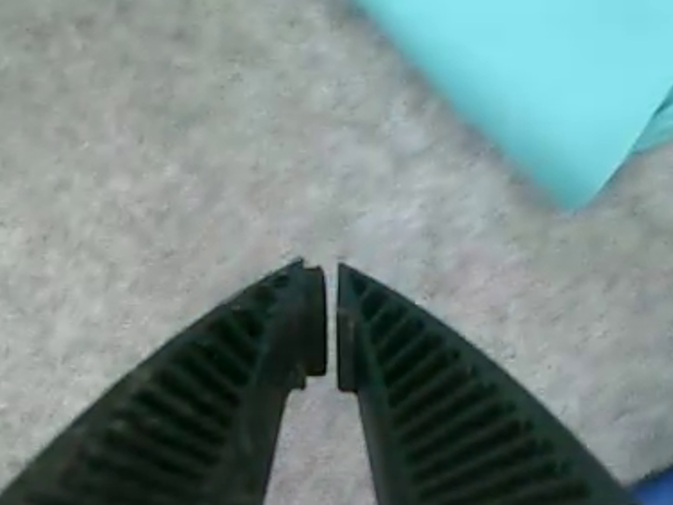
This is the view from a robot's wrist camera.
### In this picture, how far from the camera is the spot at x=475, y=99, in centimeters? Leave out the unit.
19.1

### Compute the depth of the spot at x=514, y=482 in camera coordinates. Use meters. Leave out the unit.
0.091

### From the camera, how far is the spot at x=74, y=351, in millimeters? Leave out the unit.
246

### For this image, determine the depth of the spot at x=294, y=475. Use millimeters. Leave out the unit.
268

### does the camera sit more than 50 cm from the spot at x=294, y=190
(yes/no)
no

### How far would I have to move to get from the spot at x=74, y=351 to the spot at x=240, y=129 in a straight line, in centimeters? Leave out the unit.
8.8

